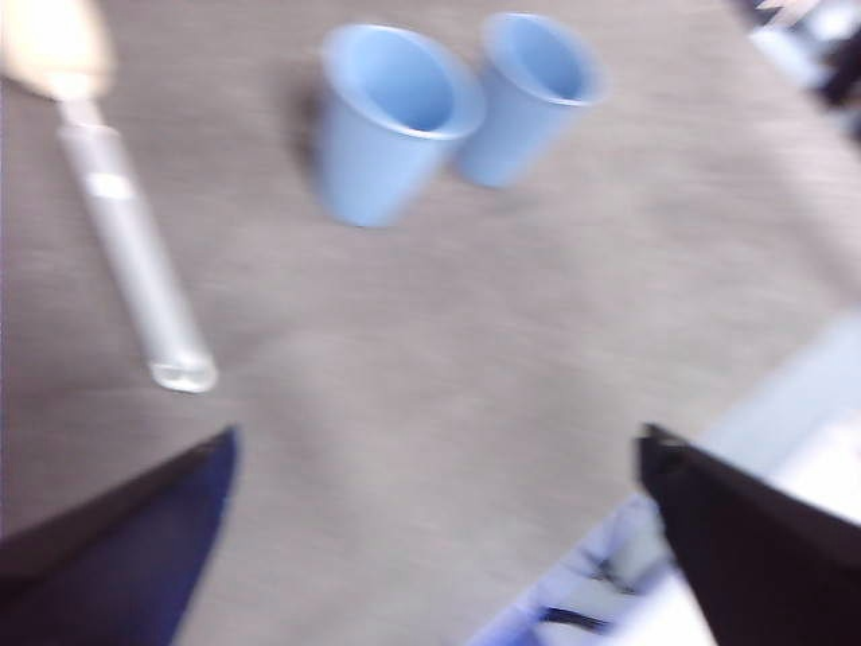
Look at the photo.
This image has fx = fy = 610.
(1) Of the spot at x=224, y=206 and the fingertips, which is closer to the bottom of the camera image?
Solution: The fingertips are closer to the bottom edge than the spot at x=224, y=206.
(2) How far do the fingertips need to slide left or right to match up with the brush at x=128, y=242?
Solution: My estimate is 6.9 inches left.
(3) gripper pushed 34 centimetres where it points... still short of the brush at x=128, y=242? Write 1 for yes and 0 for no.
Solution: 0
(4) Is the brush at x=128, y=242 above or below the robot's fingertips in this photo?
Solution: In the photo, the brush at x=128, y=242 is above the robot's fingertips.
